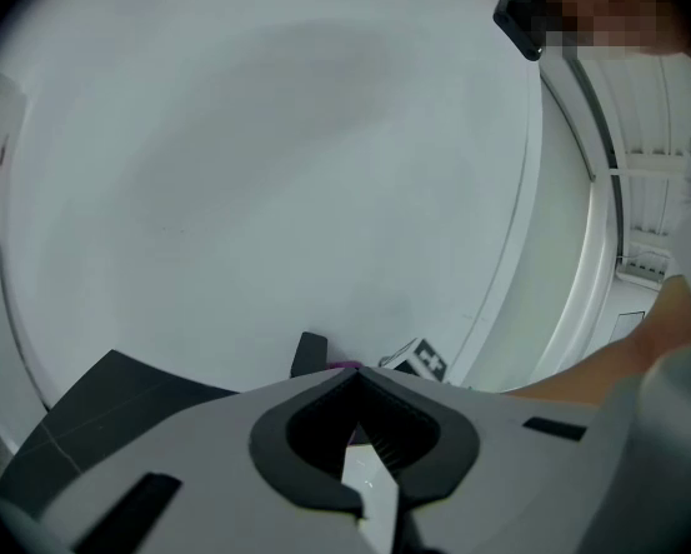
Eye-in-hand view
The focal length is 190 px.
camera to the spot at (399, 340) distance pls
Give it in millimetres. 373
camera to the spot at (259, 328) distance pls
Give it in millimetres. 299
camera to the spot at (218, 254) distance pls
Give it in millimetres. 257
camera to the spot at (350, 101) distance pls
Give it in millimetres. 239
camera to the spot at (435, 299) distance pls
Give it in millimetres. 371
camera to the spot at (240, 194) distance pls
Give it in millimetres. 244
